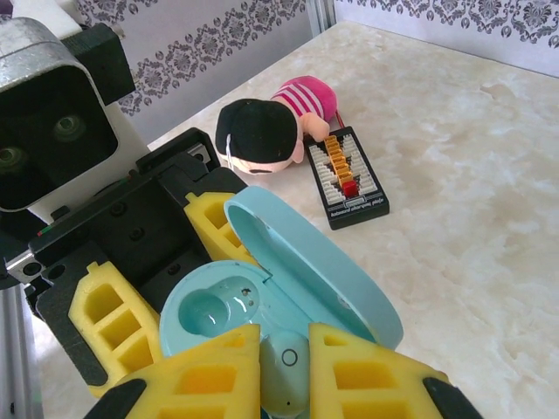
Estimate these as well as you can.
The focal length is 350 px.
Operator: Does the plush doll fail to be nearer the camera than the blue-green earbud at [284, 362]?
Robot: Yes.
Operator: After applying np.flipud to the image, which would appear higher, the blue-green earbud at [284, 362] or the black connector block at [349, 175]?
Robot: The blue-green earbud.
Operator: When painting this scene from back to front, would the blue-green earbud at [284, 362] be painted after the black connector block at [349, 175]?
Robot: Yes.
